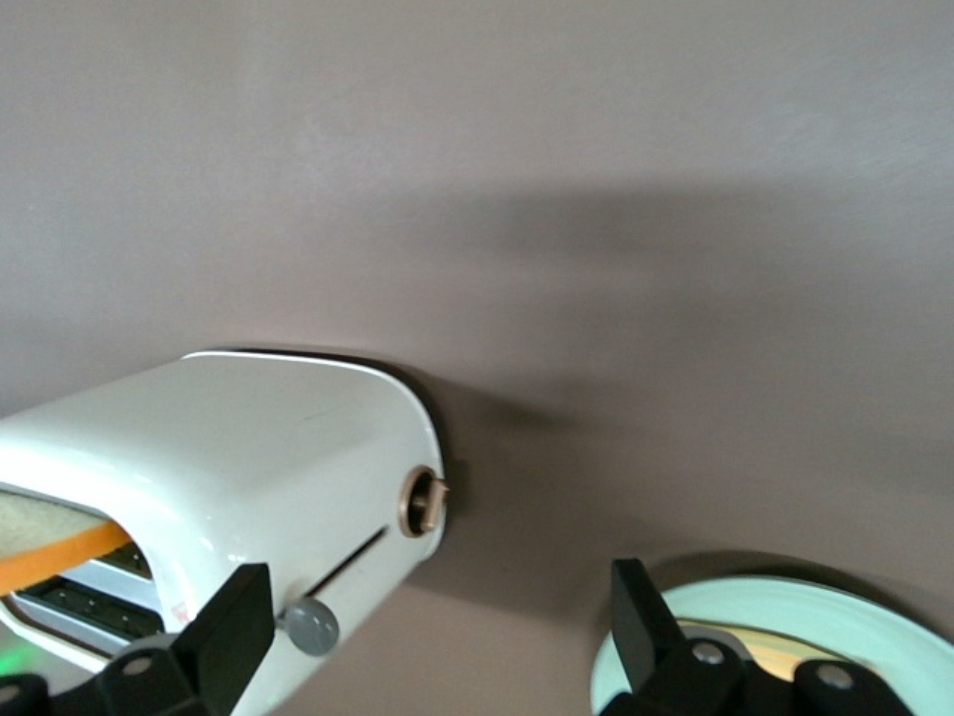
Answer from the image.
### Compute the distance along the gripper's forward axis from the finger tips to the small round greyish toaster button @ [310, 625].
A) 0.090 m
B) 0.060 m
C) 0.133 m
B)

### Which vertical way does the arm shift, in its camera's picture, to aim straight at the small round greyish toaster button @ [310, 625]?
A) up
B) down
B)

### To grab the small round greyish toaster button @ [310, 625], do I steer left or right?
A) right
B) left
B)

